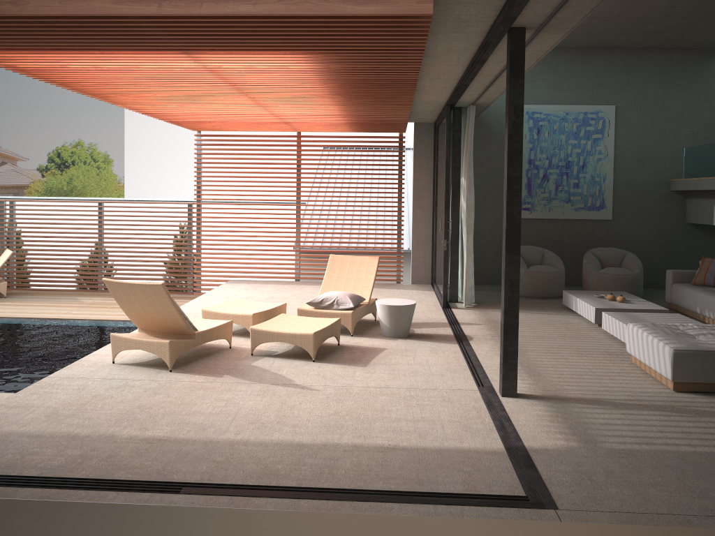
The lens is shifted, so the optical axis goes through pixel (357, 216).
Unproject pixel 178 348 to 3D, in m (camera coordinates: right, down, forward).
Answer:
(-1.64, 1.22, 5.66)

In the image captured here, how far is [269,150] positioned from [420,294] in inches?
154

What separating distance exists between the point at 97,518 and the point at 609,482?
3.06 meters

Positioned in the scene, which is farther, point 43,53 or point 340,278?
point 340,278

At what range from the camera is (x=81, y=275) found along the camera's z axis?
12482 mm

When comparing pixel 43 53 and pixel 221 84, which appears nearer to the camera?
pixel 43 53

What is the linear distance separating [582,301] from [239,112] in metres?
5.35

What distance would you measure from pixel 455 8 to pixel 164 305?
3.58m

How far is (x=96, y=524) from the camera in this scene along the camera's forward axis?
4.30 ft

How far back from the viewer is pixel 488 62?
20.2 feet

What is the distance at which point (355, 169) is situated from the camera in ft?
37.5

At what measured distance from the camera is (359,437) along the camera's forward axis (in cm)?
415

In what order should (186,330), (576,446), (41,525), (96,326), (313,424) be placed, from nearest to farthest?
1. (41,525)
2. (576,446)
3. (313,424)
4. (186,330)
5. (96,326)

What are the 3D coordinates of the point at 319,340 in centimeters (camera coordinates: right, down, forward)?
(-38, 122, 609)

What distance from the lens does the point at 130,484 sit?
3401 millimetres

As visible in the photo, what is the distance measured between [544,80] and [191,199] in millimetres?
13001

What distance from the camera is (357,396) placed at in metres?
5.00

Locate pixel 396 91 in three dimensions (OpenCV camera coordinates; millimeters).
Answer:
(428, -1377, 6822)

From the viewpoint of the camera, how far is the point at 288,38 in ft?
15.2

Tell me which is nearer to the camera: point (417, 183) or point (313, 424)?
point (313, 424)

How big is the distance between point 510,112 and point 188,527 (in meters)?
4.18

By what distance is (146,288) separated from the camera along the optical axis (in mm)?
5528

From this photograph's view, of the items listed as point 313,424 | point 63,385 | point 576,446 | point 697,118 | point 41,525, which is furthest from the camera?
point 697,118
